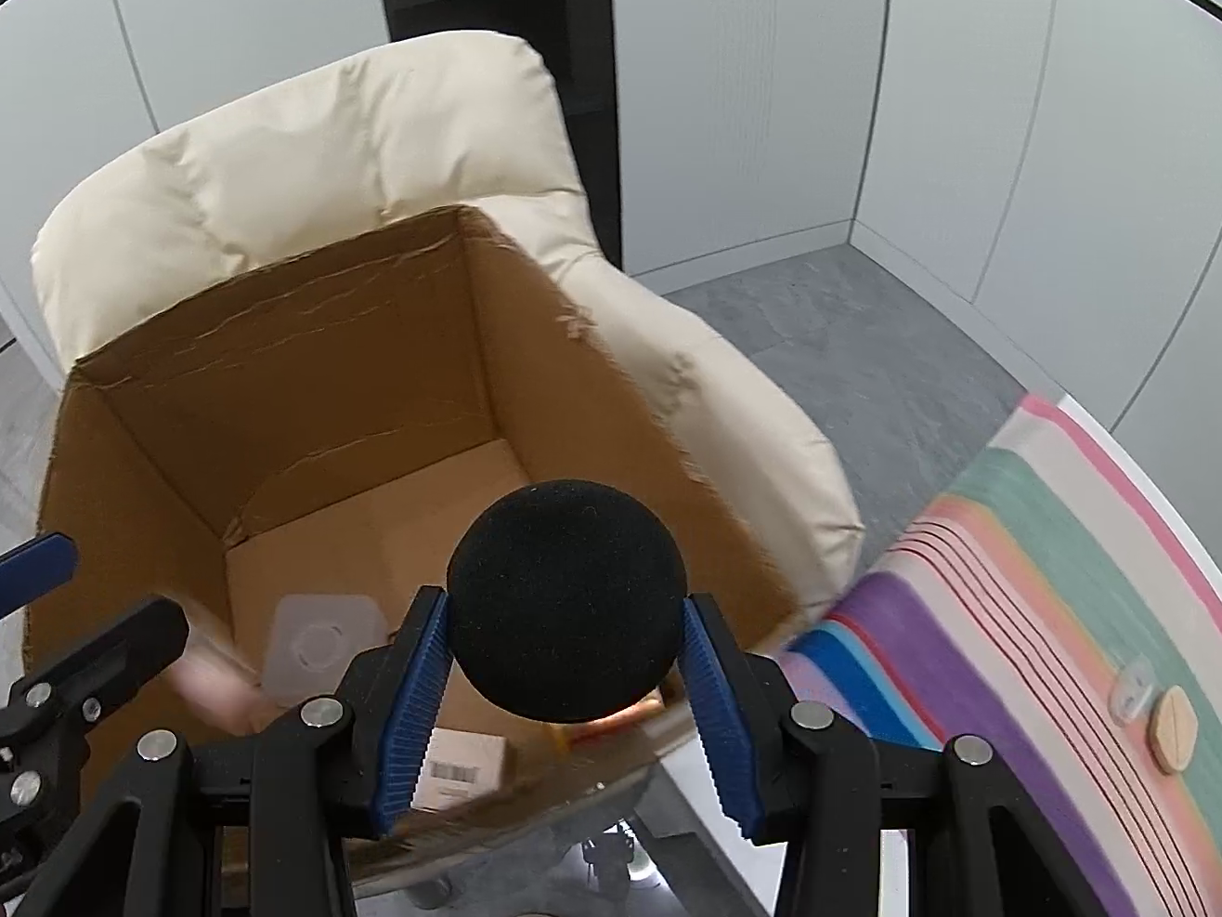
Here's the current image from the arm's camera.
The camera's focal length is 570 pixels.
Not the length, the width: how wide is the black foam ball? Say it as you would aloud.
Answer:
two inches
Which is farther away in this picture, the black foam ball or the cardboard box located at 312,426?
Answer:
the cardboard box
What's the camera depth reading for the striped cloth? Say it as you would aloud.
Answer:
twelve inches
